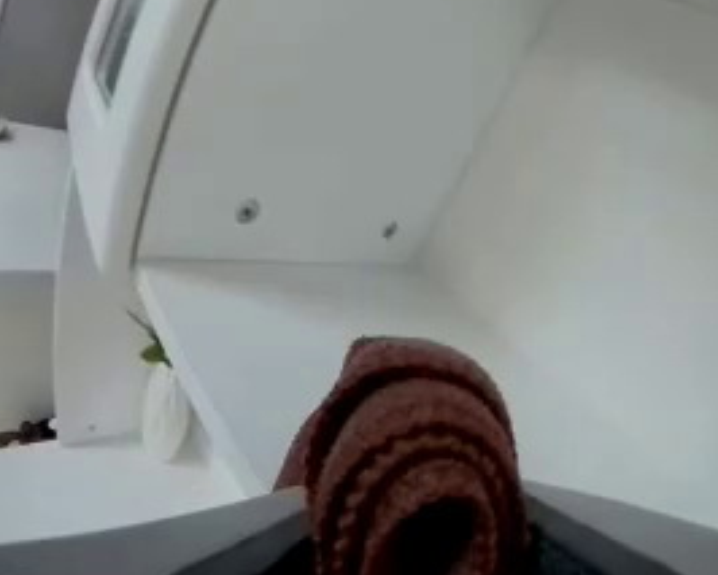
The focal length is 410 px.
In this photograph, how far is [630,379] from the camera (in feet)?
0.810

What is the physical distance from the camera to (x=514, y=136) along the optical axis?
0.303 meters

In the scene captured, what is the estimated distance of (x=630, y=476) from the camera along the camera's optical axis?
232mm

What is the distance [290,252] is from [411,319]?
3.75 inches

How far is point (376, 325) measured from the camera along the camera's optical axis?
0.842 feet

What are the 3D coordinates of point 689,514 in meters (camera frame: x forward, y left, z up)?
(0.211, -0.229, -0.168)

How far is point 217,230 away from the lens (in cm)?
23.1

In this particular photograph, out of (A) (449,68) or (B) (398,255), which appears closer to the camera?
(A) (449,68)

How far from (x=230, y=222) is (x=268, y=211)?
2.4 cm

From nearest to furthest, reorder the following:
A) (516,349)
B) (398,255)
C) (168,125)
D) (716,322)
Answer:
(168,125)
(716,322)
(516,349)
(398,255)

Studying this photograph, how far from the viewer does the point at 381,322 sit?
0.264 m

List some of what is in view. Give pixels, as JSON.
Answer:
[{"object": "dark red knitted cloth", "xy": [408, 538]}]

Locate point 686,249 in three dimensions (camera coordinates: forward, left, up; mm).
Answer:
(218, -219, 25)

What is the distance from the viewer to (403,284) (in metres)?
0.328

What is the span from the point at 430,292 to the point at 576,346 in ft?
0.415

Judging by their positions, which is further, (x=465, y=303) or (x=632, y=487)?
(x=465, y=303)

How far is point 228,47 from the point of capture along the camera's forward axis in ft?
0.572

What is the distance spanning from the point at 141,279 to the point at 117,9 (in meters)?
0.260
